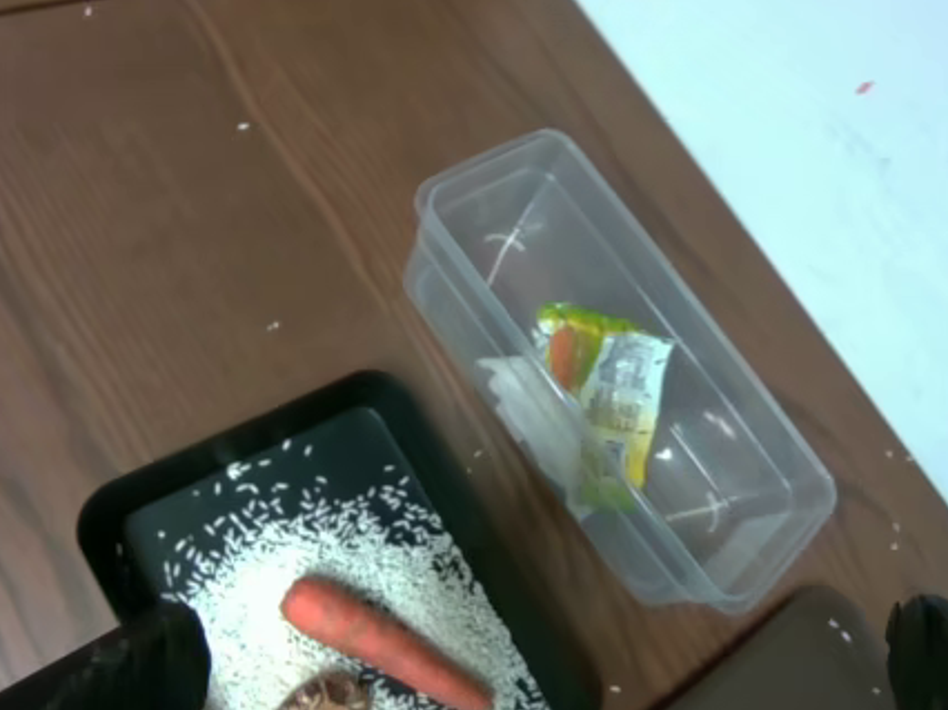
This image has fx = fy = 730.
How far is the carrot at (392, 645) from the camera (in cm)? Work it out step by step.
True size ≈ 13.0 cm
Edge pixels: (287, 592), (488, 693)
Size in the image = √((488 − 287)² + (693 − 592)²) = 225 px
Depth = focal length × true size / size in the image = 730 × 13.0 / 225 = 42.2 cm
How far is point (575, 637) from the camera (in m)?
0.473
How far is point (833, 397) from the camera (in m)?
0.652
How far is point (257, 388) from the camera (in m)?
0.451
